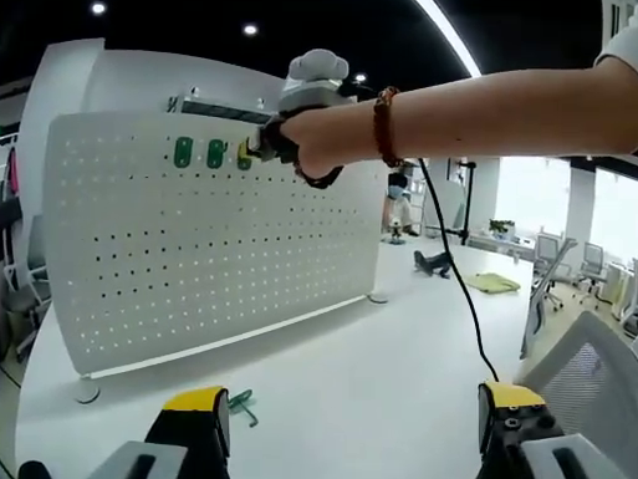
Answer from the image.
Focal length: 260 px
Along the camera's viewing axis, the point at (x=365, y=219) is 62.9 cm out.
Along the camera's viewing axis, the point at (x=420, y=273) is 98.9 cm out.
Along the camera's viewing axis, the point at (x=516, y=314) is 58.3 cm out.
